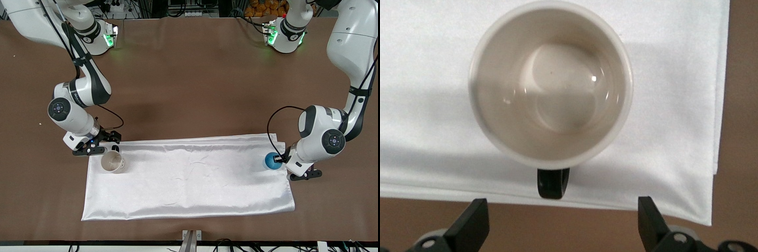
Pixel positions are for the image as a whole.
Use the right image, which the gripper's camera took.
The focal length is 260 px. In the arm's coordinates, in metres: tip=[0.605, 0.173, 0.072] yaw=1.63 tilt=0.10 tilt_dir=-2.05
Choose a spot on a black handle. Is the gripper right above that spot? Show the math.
Black handle: pixel (551, 182)
Spot straight below the gripper: (570, 182)
Error right in the picture ≈ -0.011 m
Error up in the picture ≈ 0.006 m
Picture right, in the arm's axes = (cos(yaw), sin(yaw)) = (cos(1.63), sin(1.63)) = (-0.059, 0.998)
Picture up, in the arm's axes = (-sin(yaw), cos(yaw)) = (-0.998, -0.059)
Move = error right * picture right + error up * picture up = -0.011 * (-0.059, 0.998) + 0.006 * (-0.998, -0.059) = (-0.005, -0.011) m
New position = tip + move = (0.605, 0.173) + (-0.005, -0.011) = (0.600, 0.162) m
Length of the move = sqrt((-0.005)^2 + (-0.011)^2) = 0.012 m
Lined up (within 0.02 m)? 0.012 < 0.02, so yes
